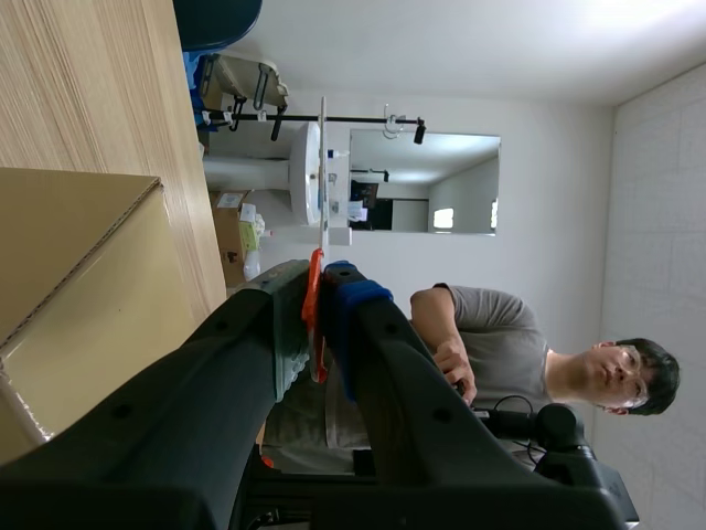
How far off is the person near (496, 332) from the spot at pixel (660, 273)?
1.52 m

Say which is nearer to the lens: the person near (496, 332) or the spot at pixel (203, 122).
the person near (496, 332)

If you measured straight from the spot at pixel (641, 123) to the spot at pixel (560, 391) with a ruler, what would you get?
1.83 m

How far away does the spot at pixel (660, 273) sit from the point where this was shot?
2.05 m

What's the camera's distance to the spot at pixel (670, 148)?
2.00 m

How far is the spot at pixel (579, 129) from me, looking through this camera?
2.39 m

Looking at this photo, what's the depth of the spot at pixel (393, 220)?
2.67 m

